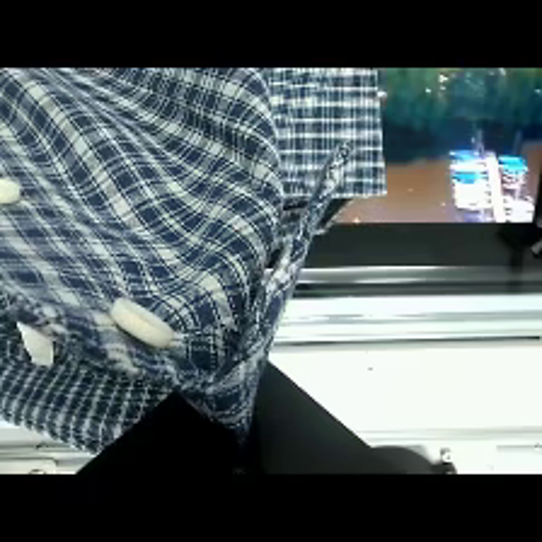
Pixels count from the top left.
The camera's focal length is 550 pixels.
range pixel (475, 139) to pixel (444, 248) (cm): 8.7
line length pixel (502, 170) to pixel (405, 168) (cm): 7.6
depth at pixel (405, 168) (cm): 43.8
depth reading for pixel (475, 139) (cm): 43.4
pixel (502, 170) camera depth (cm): 43.7
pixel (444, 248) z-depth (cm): 44.9
